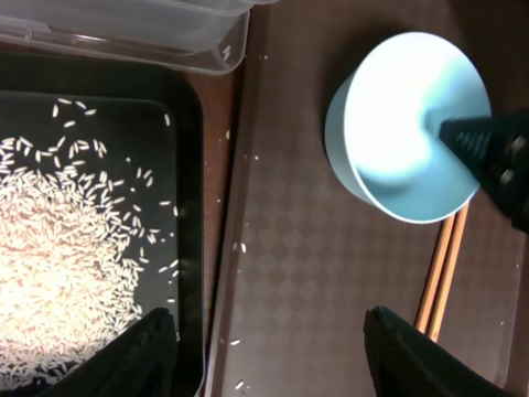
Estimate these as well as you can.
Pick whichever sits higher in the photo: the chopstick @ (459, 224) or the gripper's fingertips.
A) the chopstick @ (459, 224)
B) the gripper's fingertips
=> A
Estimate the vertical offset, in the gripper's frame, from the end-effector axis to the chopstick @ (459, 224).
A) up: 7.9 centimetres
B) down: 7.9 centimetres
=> B
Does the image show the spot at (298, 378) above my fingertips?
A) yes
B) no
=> B
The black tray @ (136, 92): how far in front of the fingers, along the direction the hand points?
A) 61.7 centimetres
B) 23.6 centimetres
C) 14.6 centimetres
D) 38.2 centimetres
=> C
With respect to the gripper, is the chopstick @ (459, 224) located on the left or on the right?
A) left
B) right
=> B
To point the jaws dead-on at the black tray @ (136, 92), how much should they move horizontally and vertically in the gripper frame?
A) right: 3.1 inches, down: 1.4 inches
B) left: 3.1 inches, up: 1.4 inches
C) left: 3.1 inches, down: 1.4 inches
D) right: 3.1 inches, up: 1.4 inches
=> B
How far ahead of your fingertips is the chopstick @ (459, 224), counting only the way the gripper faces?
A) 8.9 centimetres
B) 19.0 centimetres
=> B
